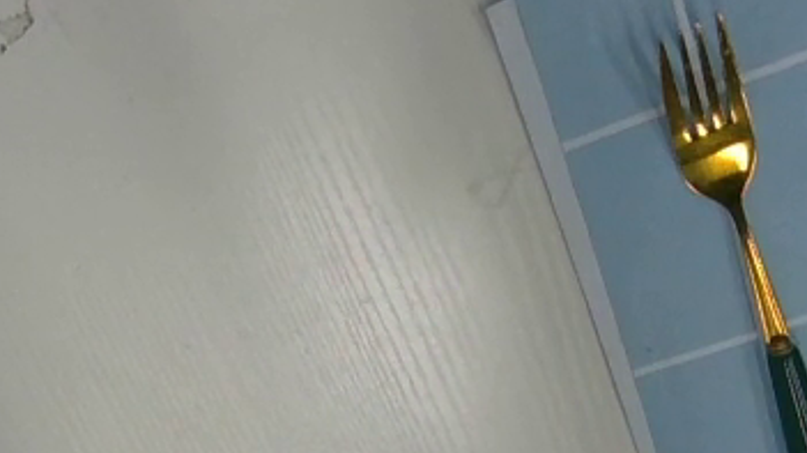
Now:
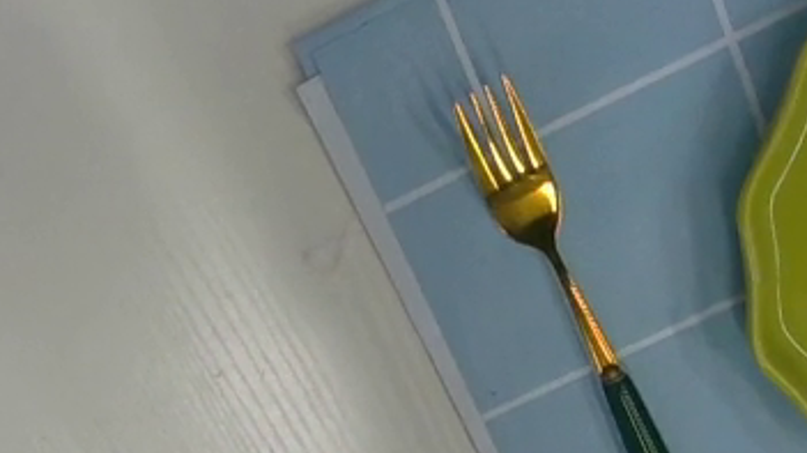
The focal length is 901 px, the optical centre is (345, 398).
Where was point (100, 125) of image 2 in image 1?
[274, 32]
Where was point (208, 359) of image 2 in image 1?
[358, 285]
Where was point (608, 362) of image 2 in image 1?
[777, 331]
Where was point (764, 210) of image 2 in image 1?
out of view
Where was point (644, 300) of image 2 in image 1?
out of view
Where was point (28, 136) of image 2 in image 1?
[199, 38]
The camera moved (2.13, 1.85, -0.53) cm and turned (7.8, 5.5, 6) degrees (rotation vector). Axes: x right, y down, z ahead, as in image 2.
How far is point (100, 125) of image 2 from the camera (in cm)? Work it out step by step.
In image 1: (274, 32)
Lens distortion: small
Without the rotation = (274, 32) rotated by (-7.8, -5.5, -6) degrees = (160, 178)
Shift in x = 160 - 100 = 60 px
Pixels from centre = 160 - 345 = -185 px
Depth = (focal length × move right - pixels from centre × move ahead) / shift = (901 × 2.13 - (-185) × (-0.53)) / 60 = (1919.13 - 98.05) / 60 = 1821.08 / 60 = 30.4 cm
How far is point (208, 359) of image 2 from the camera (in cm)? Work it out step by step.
In image 1: (358, 285)
Lens distortion: small
Without the rotation = (358, 285) rotated by (-7.8, -5.5, -6) degrees = (266, 412)
Shift in x = 266 - 208 = 58 px
Pixels from centre = 266 - 345 = -79 px
Depth = (focal length × move right - pixels from centre × move ahead) / shift = (901 × 2.13 - (-79) × (-0.53)) / 58 = (1919.13 - 41.87) / 58 = 1877.26 / 58 = 32.4 cm
